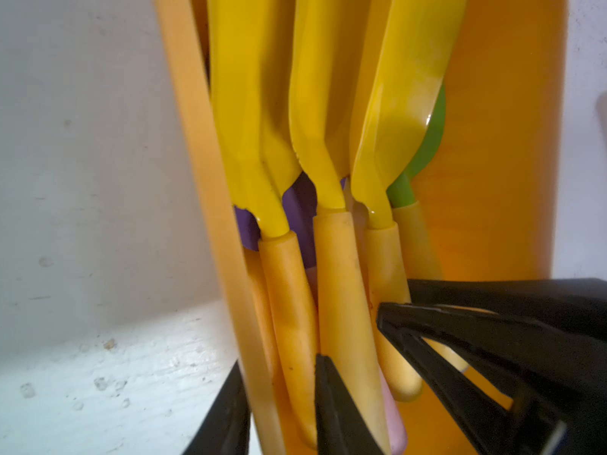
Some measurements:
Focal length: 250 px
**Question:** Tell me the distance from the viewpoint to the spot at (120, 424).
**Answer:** roughly 10.6 cm

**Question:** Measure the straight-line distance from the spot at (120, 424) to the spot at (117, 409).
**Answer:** roughly 0.7 cm

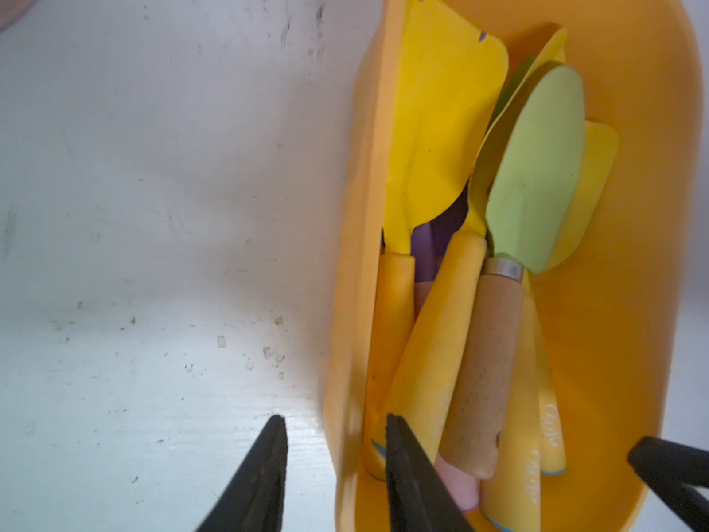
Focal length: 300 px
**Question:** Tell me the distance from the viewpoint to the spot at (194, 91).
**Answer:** roughly 12.8 cm

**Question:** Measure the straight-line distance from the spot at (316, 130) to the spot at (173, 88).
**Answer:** roughly 6.4 cm

